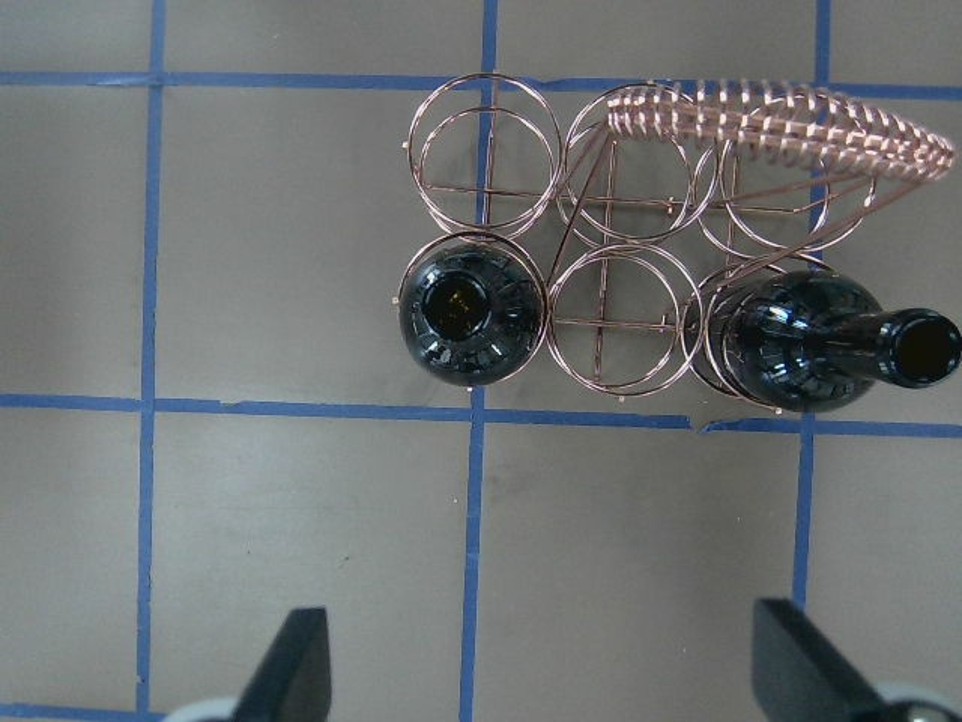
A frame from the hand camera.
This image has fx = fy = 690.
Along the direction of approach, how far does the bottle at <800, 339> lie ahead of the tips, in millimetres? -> About 166 millimetres.
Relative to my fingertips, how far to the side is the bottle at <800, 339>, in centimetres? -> 13.3 centimetres right.
